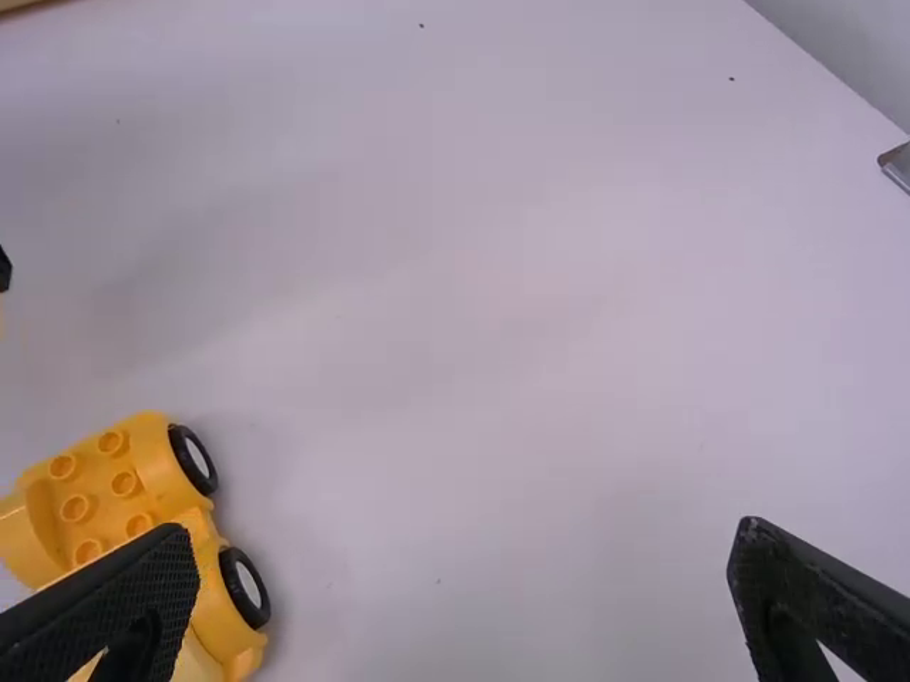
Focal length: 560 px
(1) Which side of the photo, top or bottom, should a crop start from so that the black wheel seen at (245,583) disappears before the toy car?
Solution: bottom
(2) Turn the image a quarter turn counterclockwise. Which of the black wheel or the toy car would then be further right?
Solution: the black wheel
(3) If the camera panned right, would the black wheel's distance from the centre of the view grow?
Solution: yes
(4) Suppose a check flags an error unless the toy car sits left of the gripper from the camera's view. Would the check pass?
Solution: yes
